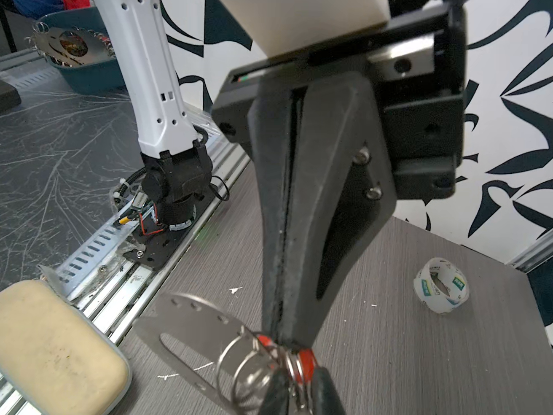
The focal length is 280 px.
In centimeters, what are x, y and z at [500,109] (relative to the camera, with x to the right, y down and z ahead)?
(43.0, -17.6, 51.1)

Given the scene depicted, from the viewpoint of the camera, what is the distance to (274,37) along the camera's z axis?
4.45 inches

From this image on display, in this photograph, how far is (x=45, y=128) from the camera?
59.5 centimetres

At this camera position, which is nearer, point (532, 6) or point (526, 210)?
point (532, 6)

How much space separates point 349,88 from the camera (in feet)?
0.301

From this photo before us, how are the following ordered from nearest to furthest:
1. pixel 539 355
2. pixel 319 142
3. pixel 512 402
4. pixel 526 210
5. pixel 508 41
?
1. pixel 319 142
2. pixel 512 402
3. pixel 508 41
4. pixel 539 355
5. pixel 526 210

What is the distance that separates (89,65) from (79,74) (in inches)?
1.26

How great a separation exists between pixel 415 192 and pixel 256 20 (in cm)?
9.3

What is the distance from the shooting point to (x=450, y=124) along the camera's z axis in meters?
0.102

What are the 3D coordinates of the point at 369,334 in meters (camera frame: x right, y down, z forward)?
(0.154, 0.197, 0.448)

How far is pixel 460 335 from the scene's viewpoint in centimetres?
47.9

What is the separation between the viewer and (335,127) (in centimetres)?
9.1

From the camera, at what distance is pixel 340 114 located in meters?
0.091

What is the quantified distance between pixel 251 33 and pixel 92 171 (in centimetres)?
54.3

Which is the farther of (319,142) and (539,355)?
(539,355)

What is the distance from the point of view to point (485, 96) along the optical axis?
509mm

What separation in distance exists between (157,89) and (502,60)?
21.94 inches

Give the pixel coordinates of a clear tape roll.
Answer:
(441, 284)
